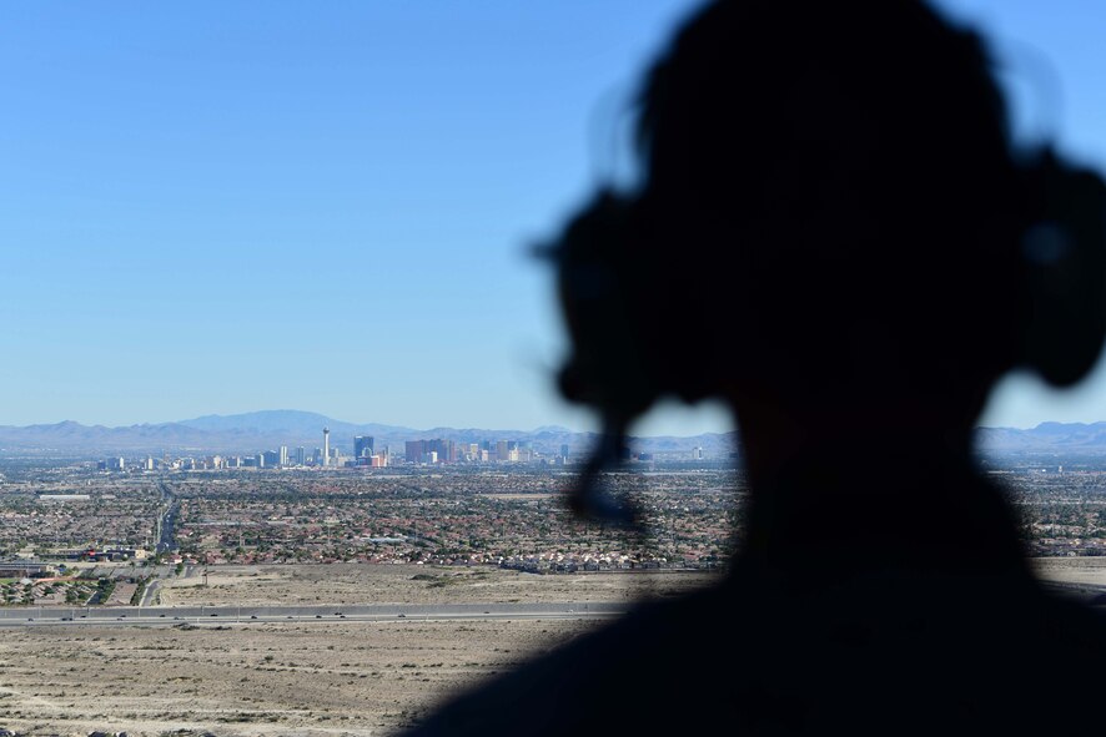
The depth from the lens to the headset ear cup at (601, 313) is 96.3 cm.
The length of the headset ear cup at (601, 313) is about 10.0 cm.
